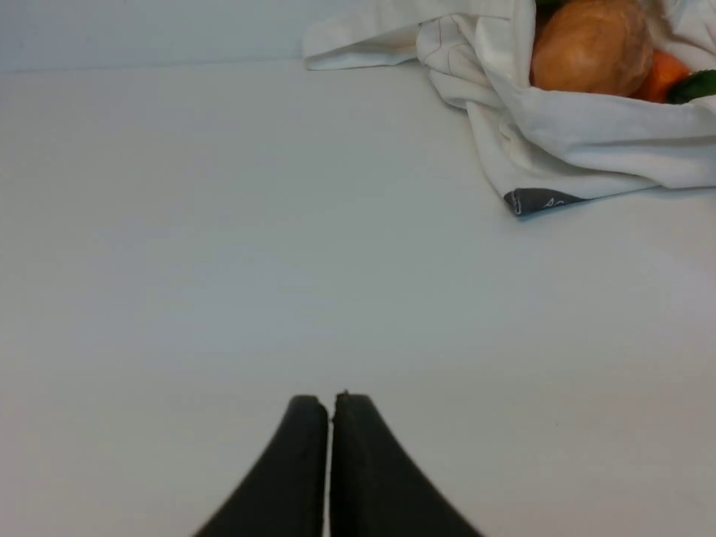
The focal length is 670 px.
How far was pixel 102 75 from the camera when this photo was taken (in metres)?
0.522

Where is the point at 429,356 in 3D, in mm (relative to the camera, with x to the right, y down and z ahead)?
(32, 39, 303)

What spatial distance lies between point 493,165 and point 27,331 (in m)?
0.268

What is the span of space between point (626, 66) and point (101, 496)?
0.330m

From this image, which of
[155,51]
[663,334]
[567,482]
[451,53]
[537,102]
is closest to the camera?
[567,482]

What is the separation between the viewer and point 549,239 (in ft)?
1.197

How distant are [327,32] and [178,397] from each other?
1.072 feet

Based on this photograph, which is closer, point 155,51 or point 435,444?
point 435,444

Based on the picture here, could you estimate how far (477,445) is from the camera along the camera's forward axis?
26.8 centimetres

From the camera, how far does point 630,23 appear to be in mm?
369

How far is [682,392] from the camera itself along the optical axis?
0.288 metres

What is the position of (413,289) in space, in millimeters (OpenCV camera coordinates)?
(27, 11, 336)

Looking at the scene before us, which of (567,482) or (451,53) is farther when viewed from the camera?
(451,53)

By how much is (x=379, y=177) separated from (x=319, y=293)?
0.107 meters

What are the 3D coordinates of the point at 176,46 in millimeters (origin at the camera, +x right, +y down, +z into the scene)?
(-142, -174, 522)

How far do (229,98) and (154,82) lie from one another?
0.222 feet

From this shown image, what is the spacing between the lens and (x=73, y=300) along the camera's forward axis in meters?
0.331

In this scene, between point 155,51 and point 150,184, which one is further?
point 155,51

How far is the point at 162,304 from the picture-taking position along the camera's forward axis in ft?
1.075

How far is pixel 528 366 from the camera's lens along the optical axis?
29.8cm

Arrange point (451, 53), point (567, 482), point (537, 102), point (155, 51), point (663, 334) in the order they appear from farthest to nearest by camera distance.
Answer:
point (155, 51), point (451, 53), point (537, 102), point (663, 334), point (567, 482)

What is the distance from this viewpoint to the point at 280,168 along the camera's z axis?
1.376 feet

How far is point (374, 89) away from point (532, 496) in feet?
1.081
